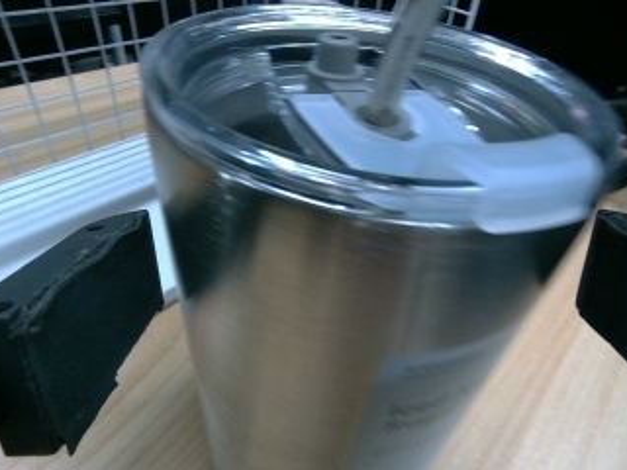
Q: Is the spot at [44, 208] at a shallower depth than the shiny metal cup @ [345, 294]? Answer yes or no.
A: no
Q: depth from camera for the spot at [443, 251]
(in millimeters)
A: Its depth is about 69 millimeters.
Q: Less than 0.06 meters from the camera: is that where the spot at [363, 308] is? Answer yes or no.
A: no
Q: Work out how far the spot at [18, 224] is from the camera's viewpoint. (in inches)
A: Its depth is about 10.1 inches.
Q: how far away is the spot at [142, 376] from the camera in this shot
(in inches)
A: The spot at [142, 376] sits about 8.1 inches away.
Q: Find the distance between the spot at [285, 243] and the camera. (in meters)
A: Depth: 0.073 meters.
